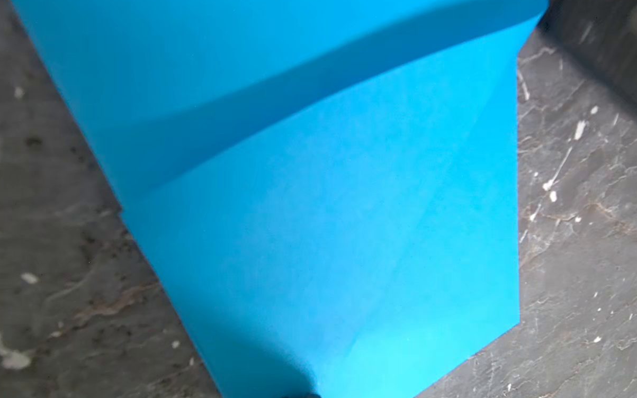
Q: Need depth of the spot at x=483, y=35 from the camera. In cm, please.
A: 8.5
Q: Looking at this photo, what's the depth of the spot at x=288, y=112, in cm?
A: 6.9
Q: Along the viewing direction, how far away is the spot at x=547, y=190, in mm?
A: 119
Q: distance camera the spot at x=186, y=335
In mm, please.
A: 73
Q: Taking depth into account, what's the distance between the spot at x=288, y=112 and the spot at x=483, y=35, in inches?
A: 2.0
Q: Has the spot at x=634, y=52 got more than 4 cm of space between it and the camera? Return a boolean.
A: True
